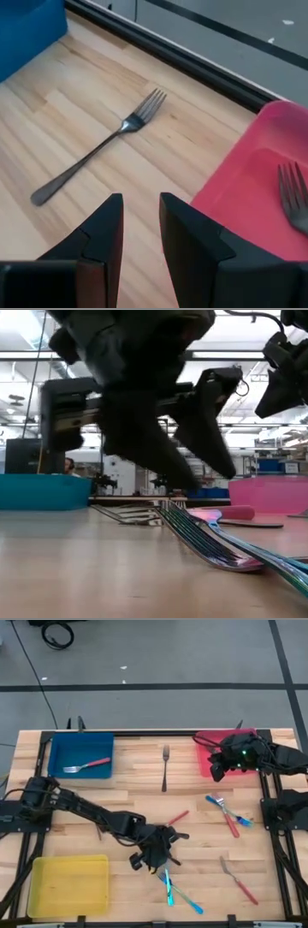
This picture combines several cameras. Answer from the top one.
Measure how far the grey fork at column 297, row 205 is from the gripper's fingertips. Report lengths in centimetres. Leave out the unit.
22.7
